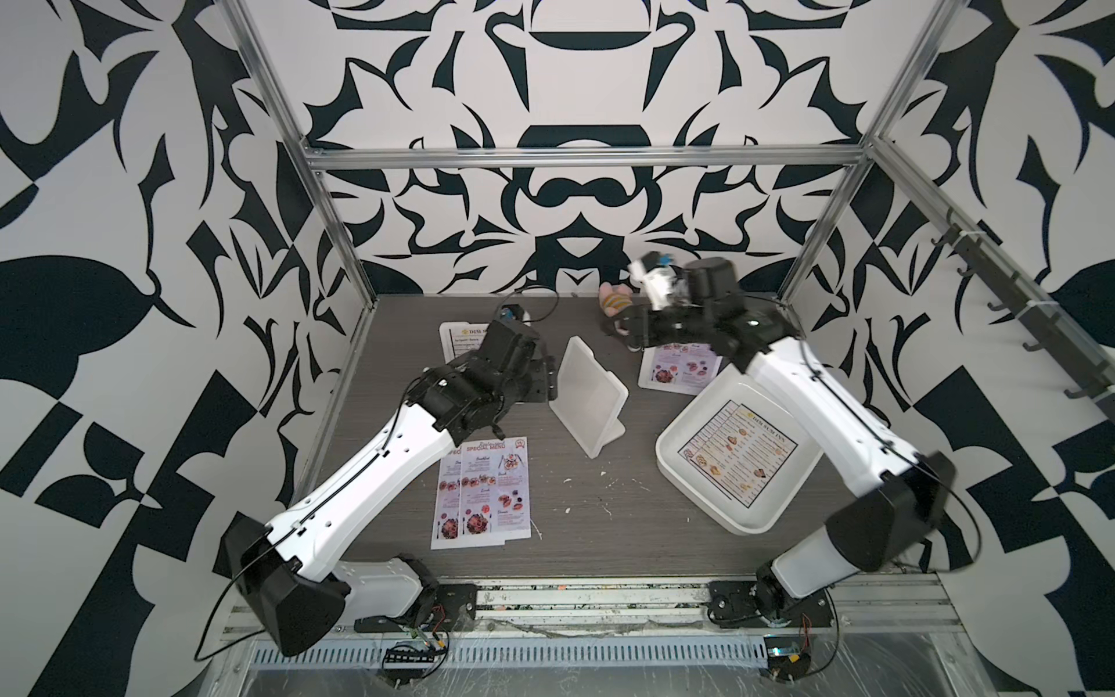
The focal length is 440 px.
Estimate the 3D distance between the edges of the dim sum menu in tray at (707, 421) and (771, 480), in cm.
16.8
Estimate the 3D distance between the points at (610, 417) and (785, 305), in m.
0.751
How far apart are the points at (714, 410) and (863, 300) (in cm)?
40.8
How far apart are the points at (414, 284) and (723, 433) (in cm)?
89.5
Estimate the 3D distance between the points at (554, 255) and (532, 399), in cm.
60.6
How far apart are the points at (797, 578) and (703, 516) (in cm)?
23.3
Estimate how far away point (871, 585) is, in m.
0.789
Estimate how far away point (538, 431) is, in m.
0.969
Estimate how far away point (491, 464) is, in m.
0.921
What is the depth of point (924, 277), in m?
0.809
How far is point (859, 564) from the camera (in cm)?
47.9
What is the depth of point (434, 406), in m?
0.481
